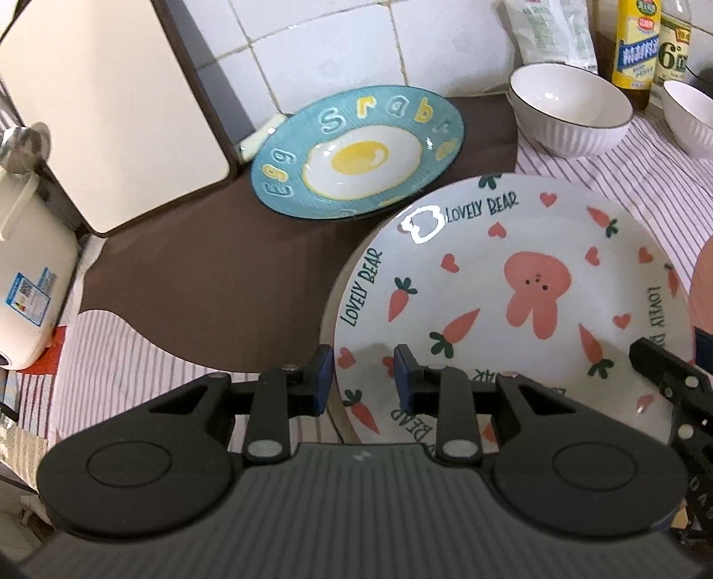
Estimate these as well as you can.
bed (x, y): no bed in this image
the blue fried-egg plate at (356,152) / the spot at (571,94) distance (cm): 24
